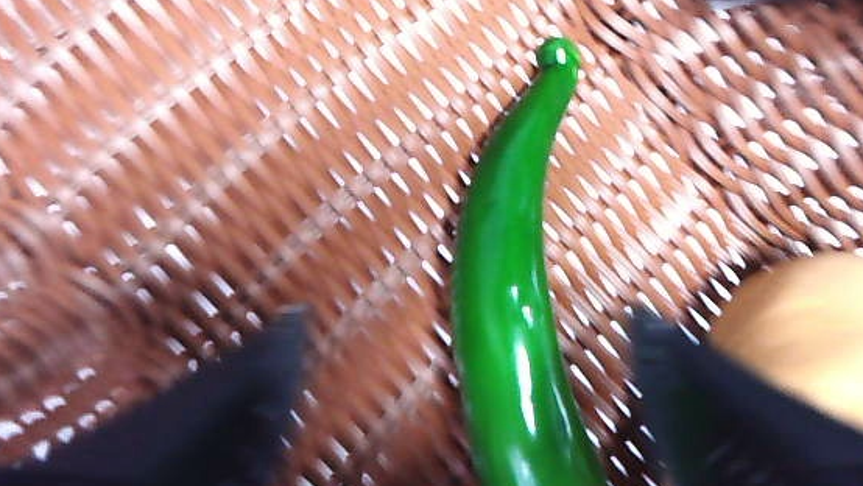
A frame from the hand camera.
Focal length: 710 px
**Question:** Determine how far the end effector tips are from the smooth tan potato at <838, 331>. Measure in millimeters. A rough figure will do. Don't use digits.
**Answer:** sixty-five millimetres

